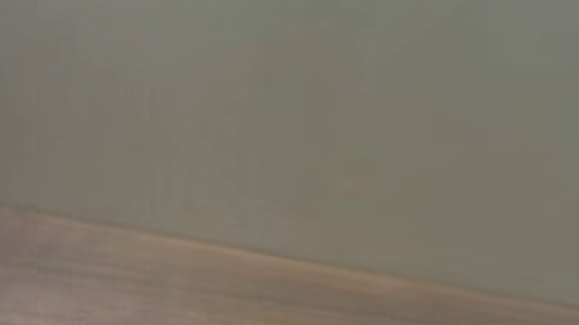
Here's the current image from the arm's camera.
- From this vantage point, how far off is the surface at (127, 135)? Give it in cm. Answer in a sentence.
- As far as I can tell, the surface at (127, 135) is 63 centimetres from the camera.
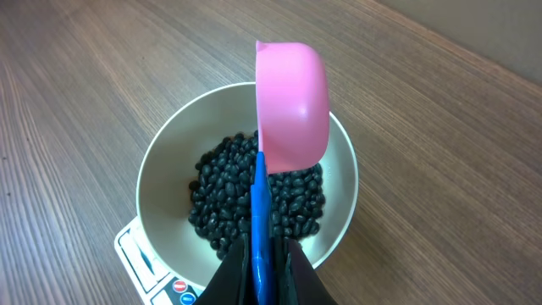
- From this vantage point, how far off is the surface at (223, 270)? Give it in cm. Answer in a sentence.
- As far as I can tell, the surface at (223, 270) is 7 centimetres from the camera.
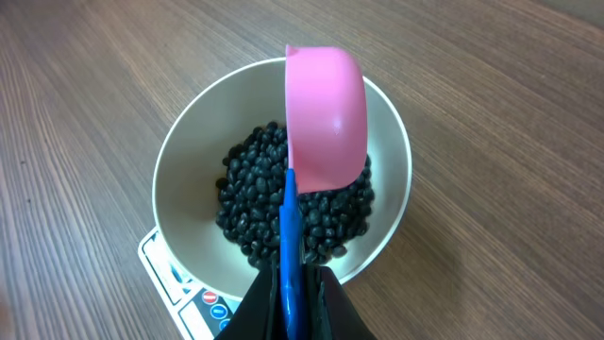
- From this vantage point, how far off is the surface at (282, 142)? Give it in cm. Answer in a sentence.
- As far as I can tell, the surface at (282, 142) is 25 centimetres from the camera.
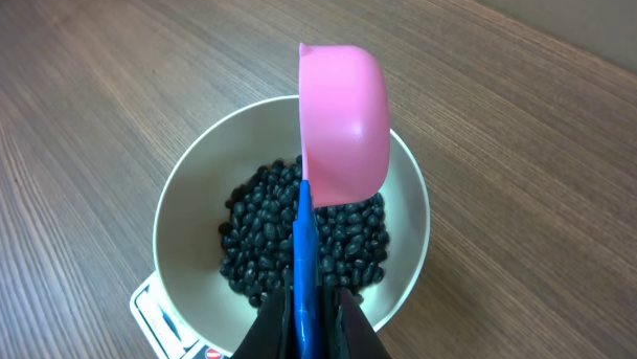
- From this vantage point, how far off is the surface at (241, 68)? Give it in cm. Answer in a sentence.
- As far as I can tell, the surface at (241, 68) is 40 centimetres from the camera.
